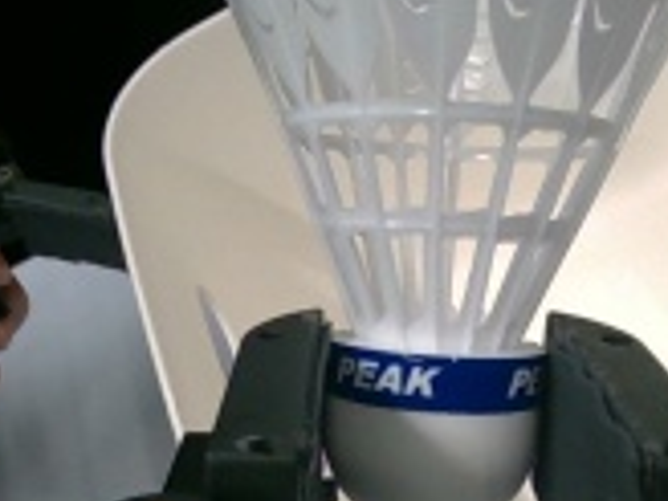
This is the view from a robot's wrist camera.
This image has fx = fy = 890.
The point at [486, 22] sits 71 mm from the camera.
Behind the point at [482, 397], at a greater camera distance, sits the point at [144, 360], by 295 mm.
Looking through the camera, the point at [576, 283] is about 333 mm away.
Of the point at [356, 226] and the point at [95, 319], nearest the camera position is the point at [356, 226].
The estimated distance from the point at [470, 2] to the point at [576, 283] is 278 mm.
The distance between the lens and the point at [470, 2] is 68 mm.
A string stretched from the point at [95, 319] to the point at [356, 226] would measure 345 mm.
The vector from the point at [486, 22] to the point at [144, 360] has a length of 330 mm.
